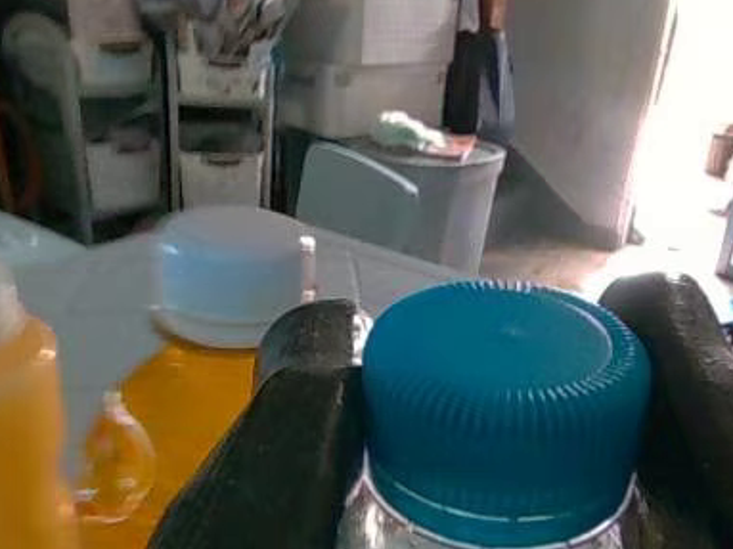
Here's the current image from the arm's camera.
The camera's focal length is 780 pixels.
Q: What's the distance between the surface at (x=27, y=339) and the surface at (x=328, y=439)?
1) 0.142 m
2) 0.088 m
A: 1
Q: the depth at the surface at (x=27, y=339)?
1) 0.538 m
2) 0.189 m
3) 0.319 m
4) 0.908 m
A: 2
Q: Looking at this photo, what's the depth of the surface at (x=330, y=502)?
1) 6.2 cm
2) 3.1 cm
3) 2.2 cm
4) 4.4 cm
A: 1
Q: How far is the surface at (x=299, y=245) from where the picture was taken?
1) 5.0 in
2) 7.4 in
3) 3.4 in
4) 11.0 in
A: 2
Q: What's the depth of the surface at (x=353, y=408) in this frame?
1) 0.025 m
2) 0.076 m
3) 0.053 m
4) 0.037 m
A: 2
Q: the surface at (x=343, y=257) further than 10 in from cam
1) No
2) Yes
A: 2
